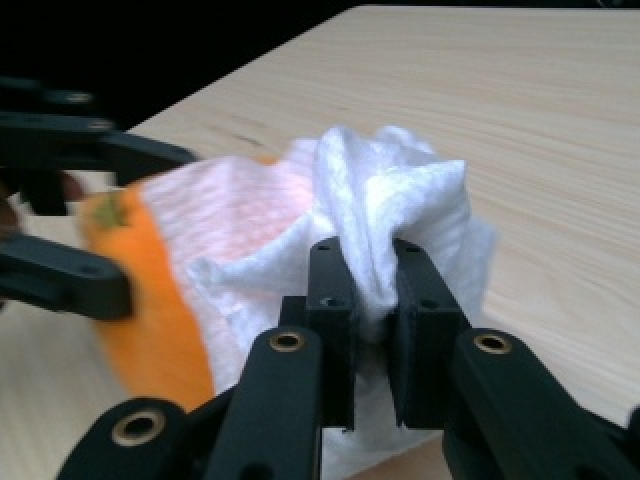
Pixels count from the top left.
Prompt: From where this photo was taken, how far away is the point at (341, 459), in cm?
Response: The depth is 10.2 cm.

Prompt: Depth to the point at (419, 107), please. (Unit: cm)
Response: Estimated at 37.0 cm.

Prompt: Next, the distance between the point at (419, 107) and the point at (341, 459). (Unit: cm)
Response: About 32.4 cm.

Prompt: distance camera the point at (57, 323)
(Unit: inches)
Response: Approximately 10.9 in.

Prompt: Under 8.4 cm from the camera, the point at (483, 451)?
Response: Yes

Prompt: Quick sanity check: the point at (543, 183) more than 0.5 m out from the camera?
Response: No

